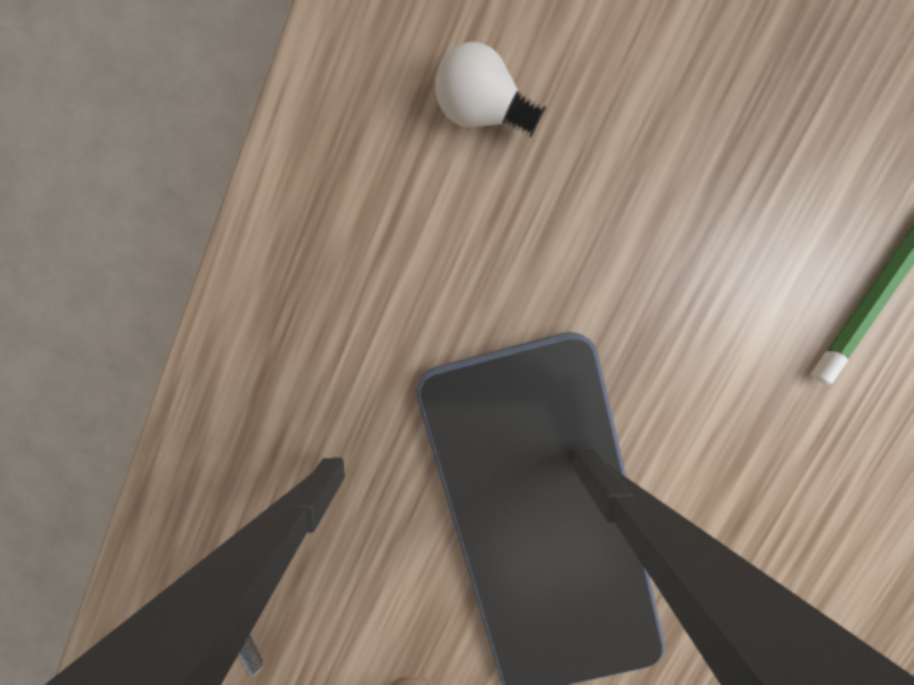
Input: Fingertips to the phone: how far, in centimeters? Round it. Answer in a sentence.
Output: I'd put it at 4 centimeters.
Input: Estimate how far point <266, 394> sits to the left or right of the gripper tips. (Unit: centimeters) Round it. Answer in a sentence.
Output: It's 8 centimeters left.
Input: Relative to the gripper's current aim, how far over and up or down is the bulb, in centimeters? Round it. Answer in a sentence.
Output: Translate 1 centimeter right and 14 centimeters up.
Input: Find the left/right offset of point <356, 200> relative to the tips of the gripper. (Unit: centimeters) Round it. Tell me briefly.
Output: From here, 4 centimeters left.
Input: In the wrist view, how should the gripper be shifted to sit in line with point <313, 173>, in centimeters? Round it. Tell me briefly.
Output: About 6 centimeters left and 12 centimeters up.
